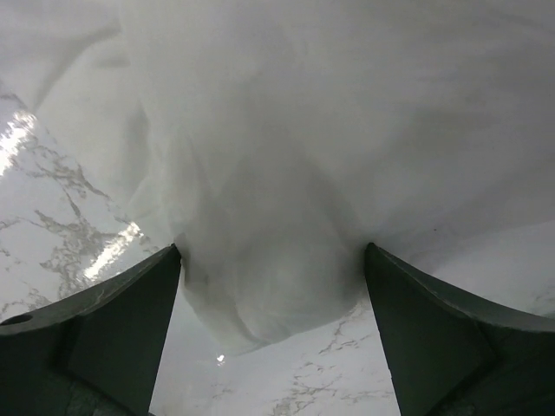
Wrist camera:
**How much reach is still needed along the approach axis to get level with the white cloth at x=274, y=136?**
1.8 cm

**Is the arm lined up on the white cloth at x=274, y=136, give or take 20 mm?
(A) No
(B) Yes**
A

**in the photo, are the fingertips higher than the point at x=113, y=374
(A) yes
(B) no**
A

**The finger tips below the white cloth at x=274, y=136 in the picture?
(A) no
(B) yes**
B

